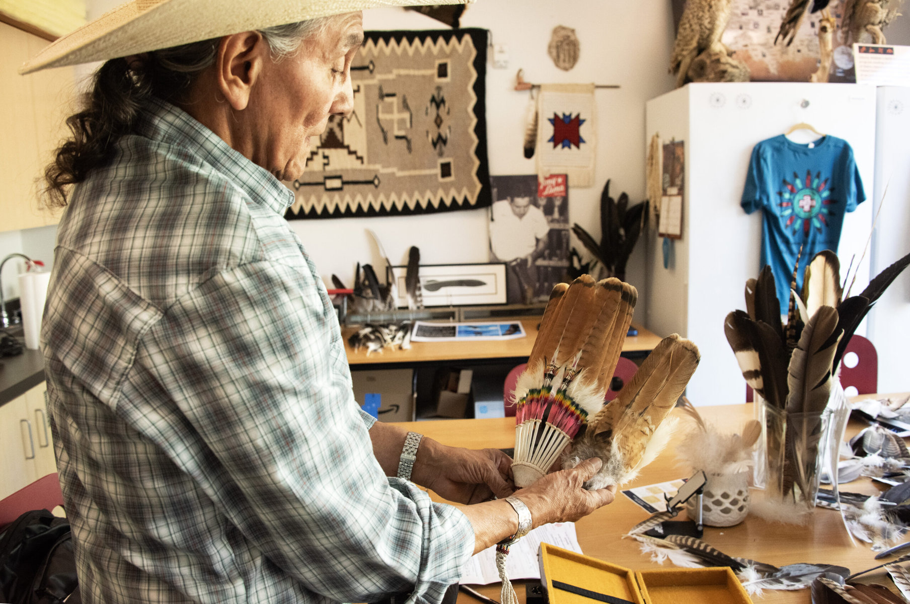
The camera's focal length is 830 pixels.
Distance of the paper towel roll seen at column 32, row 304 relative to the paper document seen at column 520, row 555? ~6.9 feet
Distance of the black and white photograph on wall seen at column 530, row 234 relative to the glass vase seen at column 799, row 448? ~7.0 feet
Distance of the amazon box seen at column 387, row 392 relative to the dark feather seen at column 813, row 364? ~6.8 feet
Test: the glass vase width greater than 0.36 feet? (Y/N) Y
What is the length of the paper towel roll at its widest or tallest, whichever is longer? ~0.9 feet
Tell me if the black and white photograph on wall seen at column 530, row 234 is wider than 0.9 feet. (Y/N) Y
